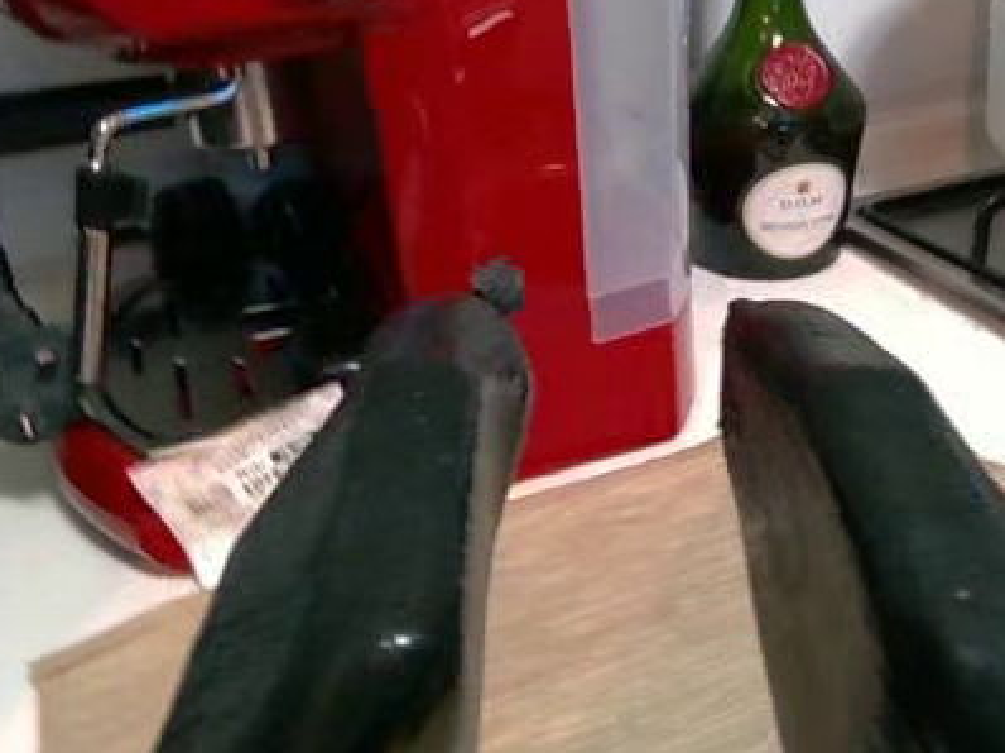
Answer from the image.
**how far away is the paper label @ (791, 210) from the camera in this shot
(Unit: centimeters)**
About 52.9 cm from the camera.

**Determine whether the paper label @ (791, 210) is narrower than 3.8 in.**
Yep

